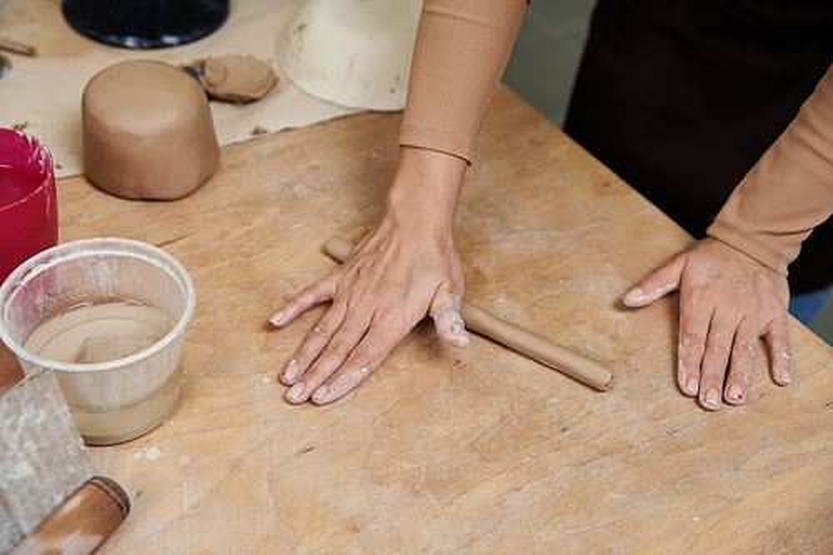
Prompt: Please tell me the depth of the lump of brown clay seen at column 147, row 132 as seen from the camera.
Response: 29.0 in.

Prompt: How far away from the viewer does point column 210, row 427 sit?
Response: 24.8 in.

Prompt: Point column 777, row 422 — depth?
Response: 26.8 in.

